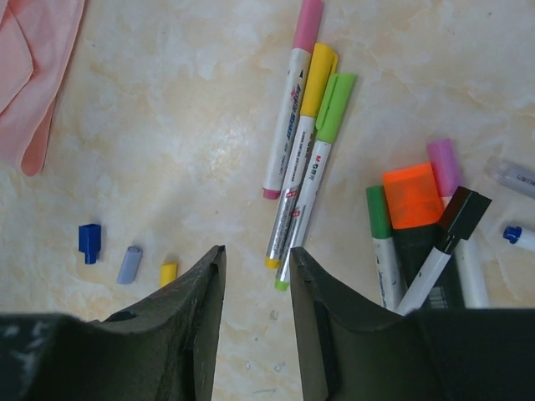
What is the maximum extent of the purple cap at (440, 152)? Round it. Spell it out.
Three centimetres.

What's the depth of the purple cap at (440, 152) in this frame? Round it. Spell it out.
Seventeen centimetres.

Tell me the distance between the camera and the yellow-capped pen at (323, 63). Round it. Spell it out.
Nineteen centimetres.

